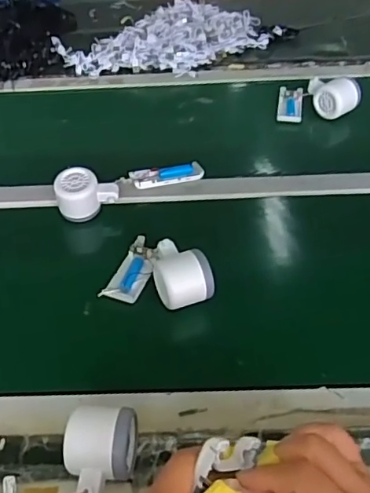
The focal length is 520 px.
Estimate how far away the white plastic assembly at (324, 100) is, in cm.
87.9
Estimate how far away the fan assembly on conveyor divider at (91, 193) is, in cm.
73.1
